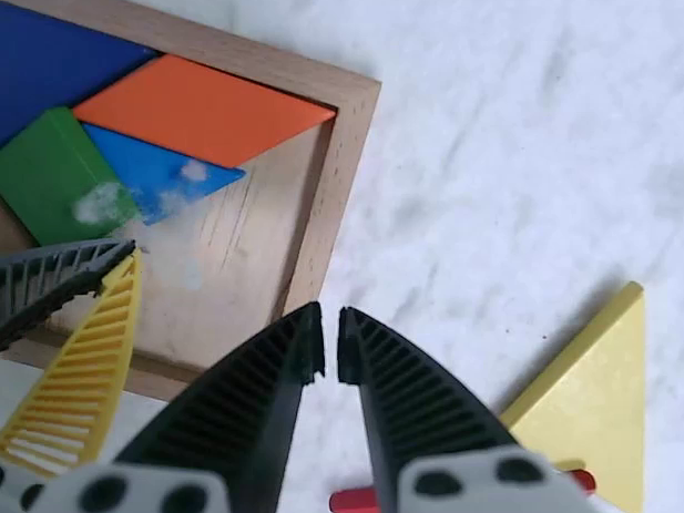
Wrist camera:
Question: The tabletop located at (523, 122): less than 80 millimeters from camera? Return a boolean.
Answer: false

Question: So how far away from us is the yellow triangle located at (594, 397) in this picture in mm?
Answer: 178

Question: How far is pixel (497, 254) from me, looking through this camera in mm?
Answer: 173

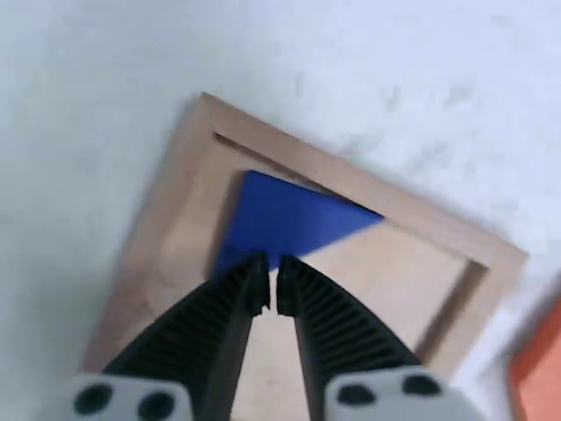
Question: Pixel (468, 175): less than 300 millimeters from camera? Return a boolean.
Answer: true

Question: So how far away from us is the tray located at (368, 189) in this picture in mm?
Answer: 147

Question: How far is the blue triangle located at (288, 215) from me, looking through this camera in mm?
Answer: 146

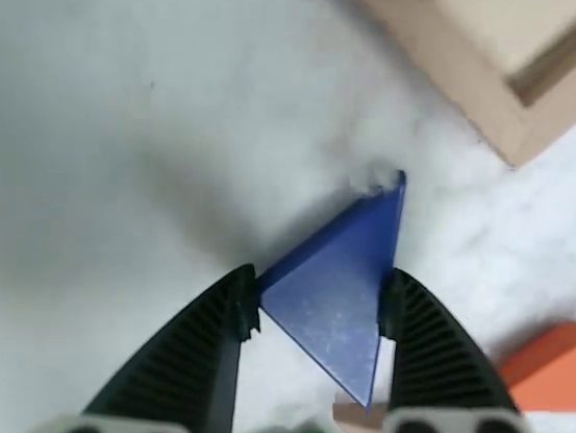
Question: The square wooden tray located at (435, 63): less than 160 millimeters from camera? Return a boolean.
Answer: true

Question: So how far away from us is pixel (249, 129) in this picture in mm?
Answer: 122

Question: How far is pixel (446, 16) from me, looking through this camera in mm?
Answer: 107

